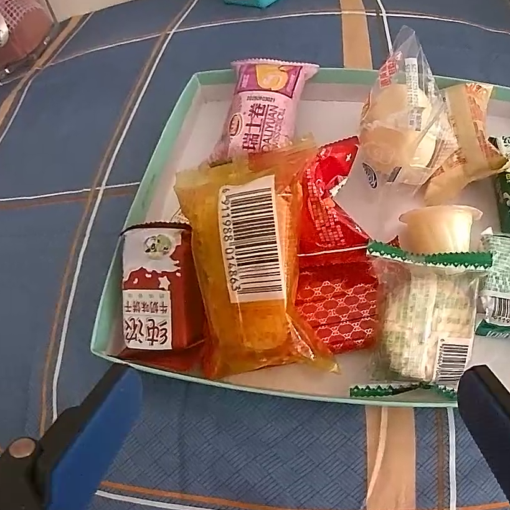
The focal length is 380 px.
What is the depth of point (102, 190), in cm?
27.5
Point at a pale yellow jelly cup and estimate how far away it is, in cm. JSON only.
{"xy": [433, 229], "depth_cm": 19.3}
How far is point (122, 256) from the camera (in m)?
0.21
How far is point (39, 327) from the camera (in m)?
0.22
